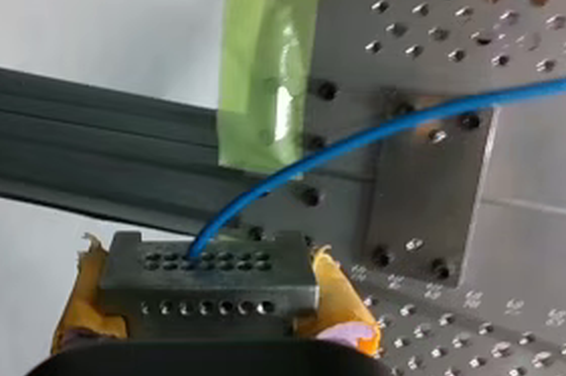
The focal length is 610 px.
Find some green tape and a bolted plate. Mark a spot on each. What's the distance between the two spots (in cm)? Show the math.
Green tape: pixel (265, 55), depth ≈ 33.2 cm
Bolted plate: pixel (433, 197), depth ≈ 31.6 cm
Difference across the image ≈ 11.5 cm
Depth difference = 33.2 − 31.6 = 1.6 cm
Total distance = √(difference across the image² + depth difference²) = √(11.5² + 1.6²) = 11.6 cm
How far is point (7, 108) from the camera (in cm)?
41.4
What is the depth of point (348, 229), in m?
0.341
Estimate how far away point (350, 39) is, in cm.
31.7
